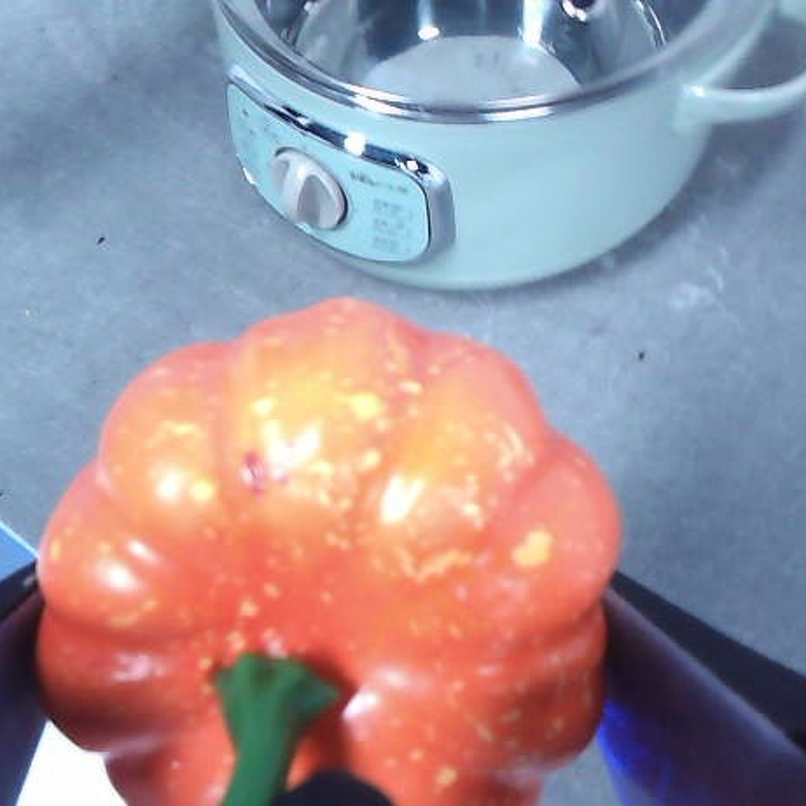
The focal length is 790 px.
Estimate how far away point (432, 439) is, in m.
0.092
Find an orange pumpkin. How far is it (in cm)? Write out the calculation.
Position in the image: (333, 560)
Endpoints: (39, 569), (612, 569)
Apparent size = 612 − 39 = 573 px
Physical size ≈ 7.3 cm
Depth = focal length × physical size / apparent size = 790 × 7.3 / 573 = 10.1 cm
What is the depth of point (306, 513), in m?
0.089
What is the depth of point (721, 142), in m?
0.440
